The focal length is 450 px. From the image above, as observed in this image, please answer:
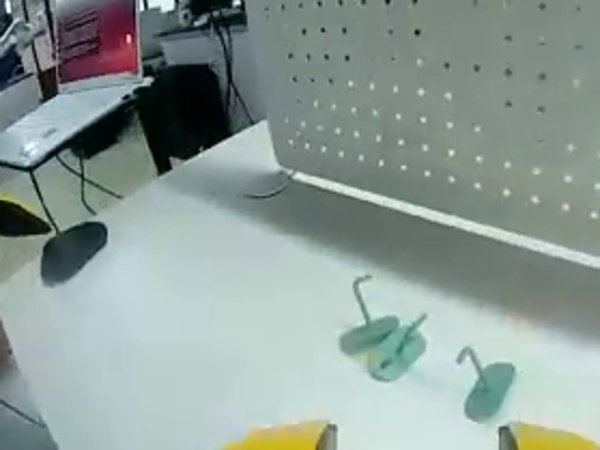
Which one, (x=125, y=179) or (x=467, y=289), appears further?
(x=125, y=179)

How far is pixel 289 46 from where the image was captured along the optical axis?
438 millimetres

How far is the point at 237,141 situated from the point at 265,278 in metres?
0.356

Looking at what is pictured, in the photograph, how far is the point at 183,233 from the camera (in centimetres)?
50.1

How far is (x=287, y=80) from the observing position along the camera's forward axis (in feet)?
1.536

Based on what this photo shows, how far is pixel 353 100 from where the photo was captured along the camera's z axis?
0.414 meters

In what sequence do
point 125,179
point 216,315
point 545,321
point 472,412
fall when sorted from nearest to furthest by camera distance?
point 472,412
point 545,321
point 216,315
point 125,179

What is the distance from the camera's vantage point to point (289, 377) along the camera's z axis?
30.4 cm

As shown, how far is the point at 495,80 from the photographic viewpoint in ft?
0.981

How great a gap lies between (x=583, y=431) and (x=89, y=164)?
12.147 ft

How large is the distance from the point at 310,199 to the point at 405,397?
27.6 centimetres

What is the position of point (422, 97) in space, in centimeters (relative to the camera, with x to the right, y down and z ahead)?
(9.8, -10.5, 35.5)

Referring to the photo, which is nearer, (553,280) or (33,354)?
(553,280)

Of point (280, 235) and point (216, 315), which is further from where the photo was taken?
point (280, 235)

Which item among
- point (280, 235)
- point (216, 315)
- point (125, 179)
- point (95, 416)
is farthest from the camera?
point (125, 179)

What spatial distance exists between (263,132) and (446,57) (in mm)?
425

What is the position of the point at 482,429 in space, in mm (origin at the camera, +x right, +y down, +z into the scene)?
(101, 122, 232)

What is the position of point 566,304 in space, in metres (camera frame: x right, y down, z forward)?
(0.193, 0.061, 0.290)

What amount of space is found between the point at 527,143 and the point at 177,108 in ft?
8.365

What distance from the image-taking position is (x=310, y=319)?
346 millimetres

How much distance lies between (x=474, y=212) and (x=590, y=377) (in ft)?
0.603

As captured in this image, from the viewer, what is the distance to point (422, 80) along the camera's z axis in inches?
13.65

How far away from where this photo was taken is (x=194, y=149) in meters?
2.692
